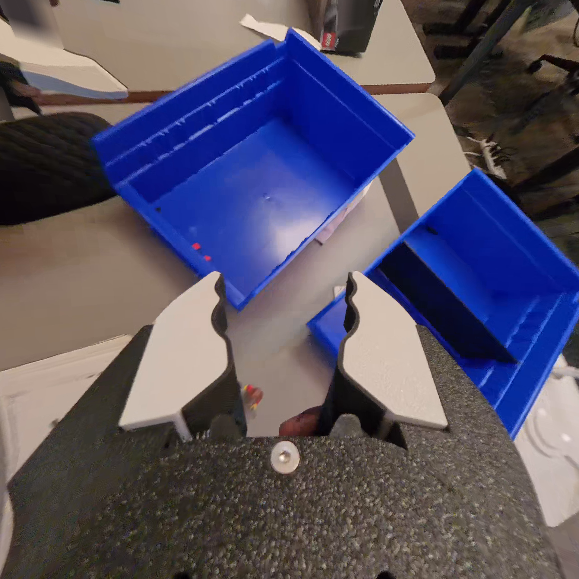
Input: depth from camera for the point at 321,237
A. 36.1cm B. 7.5cm C. 16.5cm
Output: A
Input: depth from camera for the point at 265,12
A. 77.1cm B. 42.7cm
Output: B
Input: depth from camera for the point at 414,191
A. 41.7cm B. 26.2cm C. 66.3cm
Output: A
Input: depth from camera for the point at 399,27
A. 28.8cm B. 48.8cm
Output: B
Input: depth from camera for the point at 520,322
A. 33.1cm B. 336.7cm C. 155.4cm D. 71.7cm
Output: A
